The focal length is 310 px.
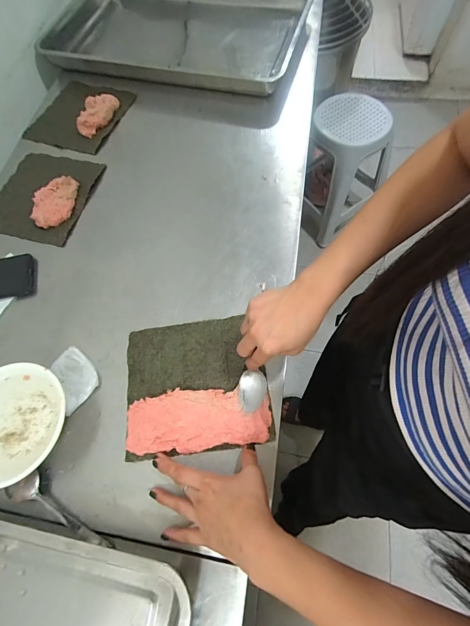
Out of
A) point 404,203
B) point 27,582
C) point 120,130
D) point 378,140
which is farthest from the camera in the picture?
point 378,140

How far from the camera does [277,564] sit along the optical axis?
0.262m

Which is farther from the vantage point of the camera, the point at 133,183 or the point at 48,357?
the point at 133,183

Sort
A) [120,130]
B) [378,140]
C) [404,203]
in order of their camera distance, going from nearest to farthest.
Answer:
[404,203], [120,130], [378,140]

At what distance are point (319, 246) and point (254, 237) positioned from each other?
983mm

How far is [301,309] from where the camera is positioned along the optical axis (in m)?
0.335

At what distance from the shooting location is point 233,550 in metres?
0.288

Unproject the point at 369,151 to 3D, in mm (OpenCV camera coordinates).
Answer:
(474, -567, 1087)

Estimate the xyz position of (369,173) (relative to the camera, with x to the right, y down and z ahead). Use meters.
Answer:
(0.574, -0.596, 1.323)

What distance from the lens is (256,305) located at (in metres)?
0.352

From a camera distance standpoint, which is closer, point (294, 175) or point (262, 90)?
point (294, 175)

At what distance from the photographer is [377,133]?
1.049 metres

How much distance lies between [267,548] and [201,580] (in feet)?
0.490

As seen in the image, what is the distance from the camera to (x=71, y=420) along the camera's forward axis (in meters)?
0.422

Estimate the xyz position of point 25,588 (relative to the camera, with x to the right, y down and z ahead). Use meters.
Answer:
(-0.238, 0.314, 0.352)

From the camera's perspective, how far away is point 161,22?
887 mm

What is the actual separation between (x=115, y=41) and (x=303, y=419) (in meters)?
1.257

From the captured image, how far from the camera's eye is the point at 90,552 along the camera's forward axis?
324 millimetres

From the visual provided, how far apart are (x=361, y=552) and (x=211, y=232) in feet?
3.562

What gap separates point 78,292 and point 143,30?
85.3 centimetres

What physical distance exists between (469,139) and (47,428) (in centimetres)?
57.3

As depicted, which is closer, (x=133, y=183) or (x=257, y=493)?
(x=257, y=493)

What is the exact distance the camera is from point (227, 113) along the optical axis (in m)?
0.659
